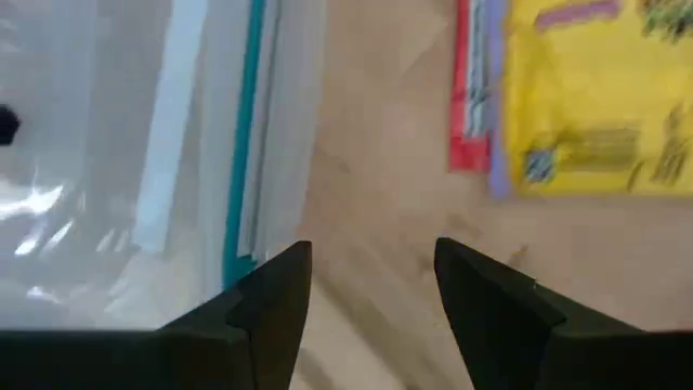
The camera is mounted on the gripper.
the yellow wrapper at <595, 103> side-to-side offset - 7.6 centimetres right
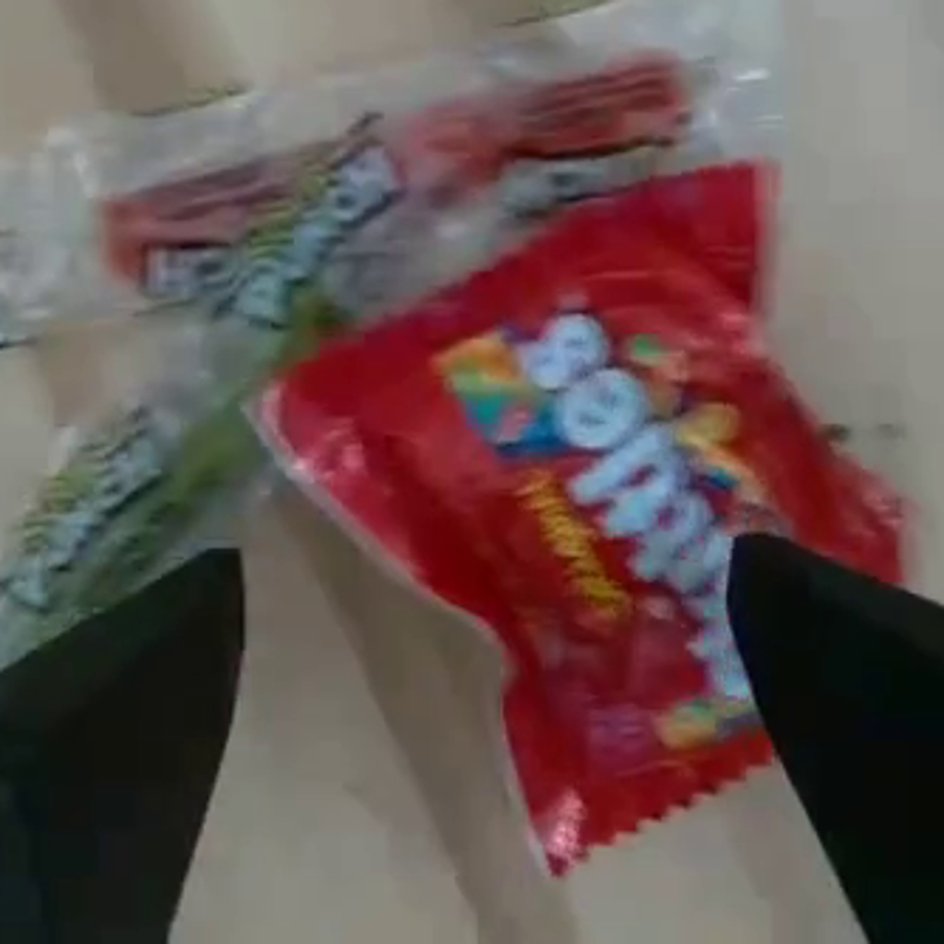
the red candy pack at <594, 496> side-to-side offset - 1.2 centimetres right
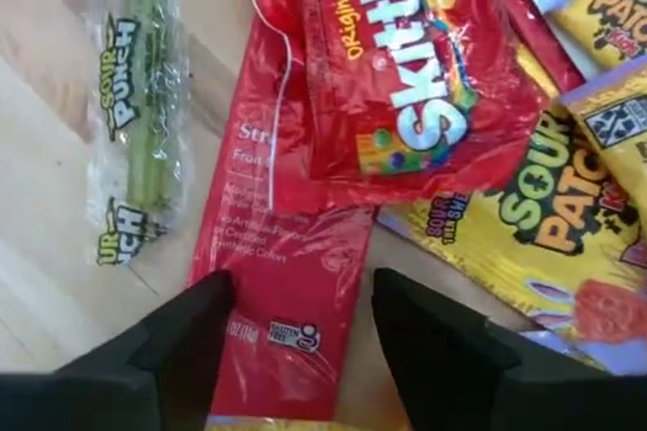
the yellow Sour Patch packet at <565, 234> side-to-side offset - 5.8 centimetres right
